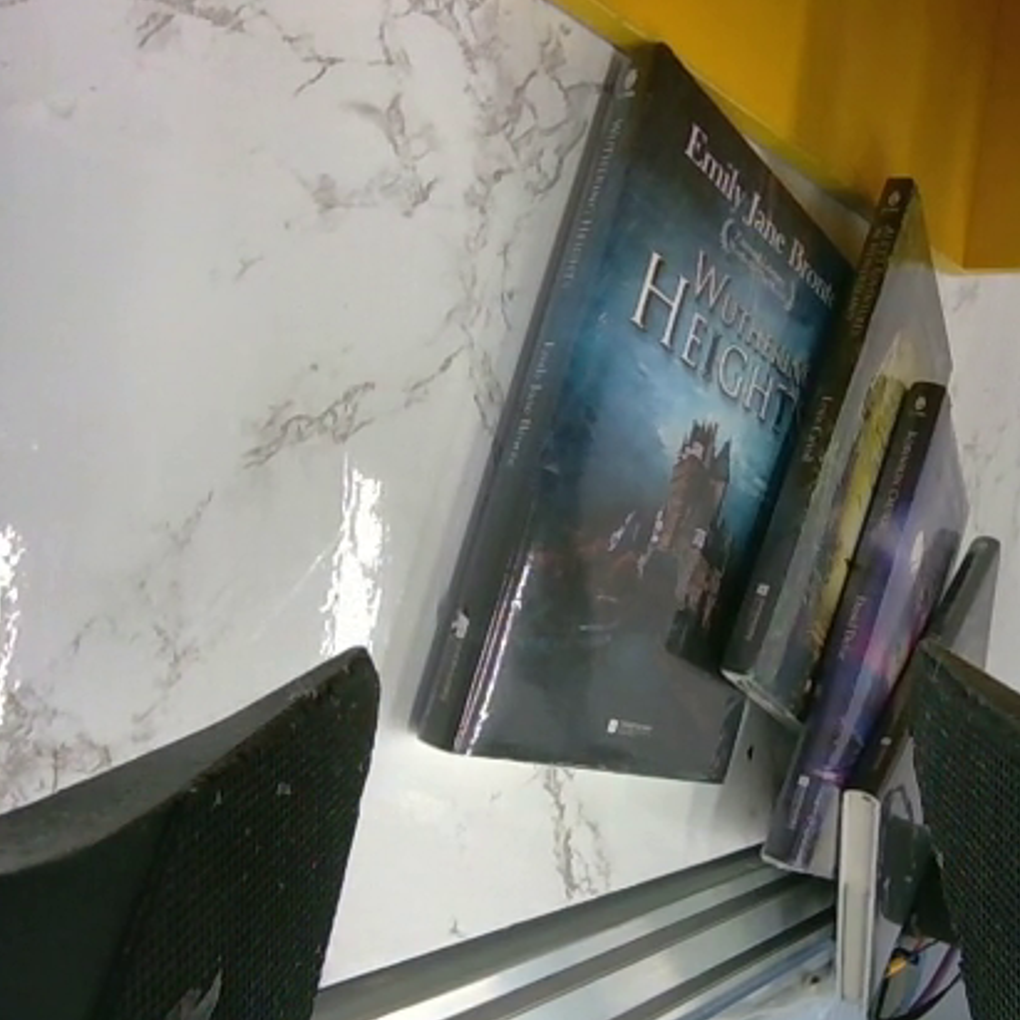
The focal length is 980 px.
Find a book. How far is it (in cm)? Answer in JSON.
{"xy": [691, 301], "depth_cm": 31.6}
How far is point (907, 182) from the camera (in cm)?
39.7
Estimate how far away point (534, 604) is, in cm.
27.9
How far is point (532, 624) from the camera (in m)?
0.28
